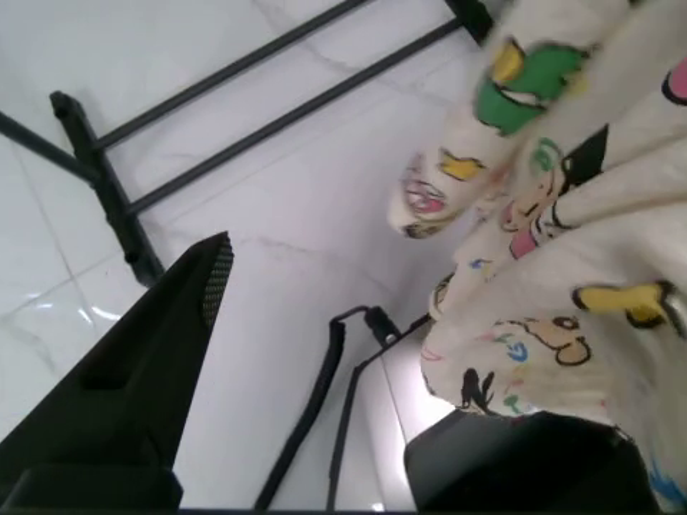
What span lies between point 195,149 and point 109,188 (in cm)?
15.6

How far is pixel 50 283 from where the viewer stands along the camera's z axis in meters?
0.809

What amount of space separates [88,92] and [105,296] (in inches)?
15.59

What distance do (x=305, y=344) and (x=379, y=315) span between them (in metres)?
0.249

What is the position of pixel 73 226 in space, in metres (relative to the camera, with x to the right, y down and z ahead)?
(-0.465, -0.053, 0.829)

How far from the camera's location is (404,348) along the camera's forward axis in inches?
18.75

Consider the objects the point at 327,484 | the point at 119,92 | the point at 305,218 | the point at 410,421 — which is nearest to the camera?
the point at 410,421

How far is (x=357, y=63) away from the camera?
846 mm

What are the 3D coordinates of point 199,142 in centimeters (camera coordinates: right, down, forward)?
(-25.4, -20.5, 84.3)

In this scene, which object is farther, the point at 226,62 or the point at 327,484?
the point at 226,62

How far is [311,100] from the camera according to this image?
0.833 m

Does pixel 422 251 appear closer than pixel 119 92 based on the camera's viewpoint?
Yes

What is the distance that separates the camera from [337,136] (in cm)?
81.8

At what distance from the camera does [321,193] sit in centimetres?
79.7

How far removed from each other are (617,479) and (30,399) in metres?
0.826

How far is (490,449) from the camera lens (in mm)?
452

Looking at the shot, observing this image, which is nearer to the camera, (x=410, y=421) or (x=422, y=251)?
(x=410, y=421)

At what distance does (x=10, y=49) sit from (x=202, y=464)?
0.862 meters

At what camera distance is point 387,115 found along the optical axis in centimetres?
81.8

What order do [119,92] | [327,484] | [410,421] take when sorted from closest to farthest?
[410,421] → [327,484] → [119,92]

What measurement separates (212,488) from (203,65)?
28.74 inches

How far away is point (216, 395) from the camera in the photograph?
0.735 m

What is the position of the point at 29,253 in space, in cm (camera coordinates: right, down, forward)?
(-53.8, -0.6, 82.6)
